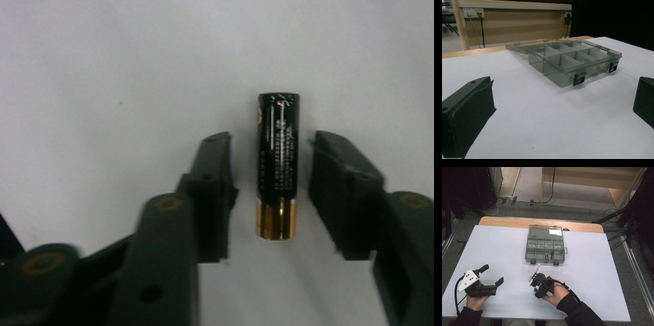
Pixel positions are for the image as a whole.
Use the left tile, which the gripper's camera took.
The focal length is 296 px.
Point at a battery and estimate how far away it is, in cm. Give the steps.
Pixel: (275, 175)
Edge pixels: (275, 240), (279, 93)
Size in the image = √((279 − 275)² + (240 − 93)²) = 147 px
Physical size ≈ 4.8 cm
Distance = focal length × physical size ÷ size in the image = 296 × 4.8 ÷ 147 = 9.7 cm
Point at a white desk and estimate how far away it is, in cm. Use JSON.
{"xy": [99, 81], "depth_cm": 10.9}
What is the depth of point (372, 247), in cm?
7.5
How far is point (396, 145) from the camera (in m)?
0.105
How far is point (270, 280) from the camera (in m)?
0.116
